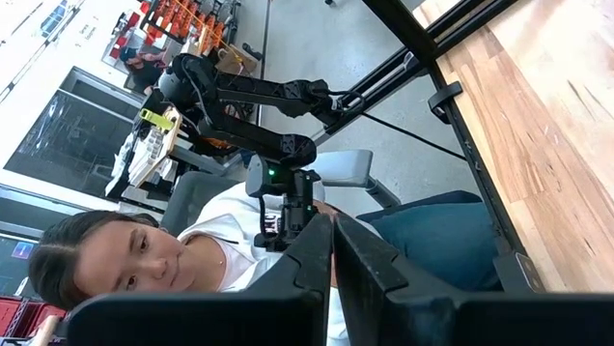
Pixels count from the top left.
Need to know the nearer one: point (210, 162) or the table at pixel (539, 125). Checking point (210, 162) against the table at pixel (539, 125), the one with less depth is the table at pixel (539, 125).
